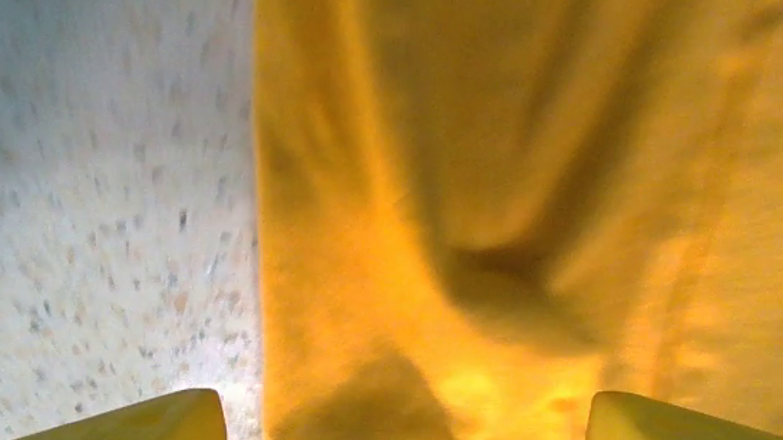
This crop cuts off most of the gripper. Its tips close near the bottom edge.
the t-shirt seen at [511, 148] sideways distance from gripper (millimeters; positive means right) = 31
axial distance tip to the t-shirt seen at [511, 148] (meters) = 0.087
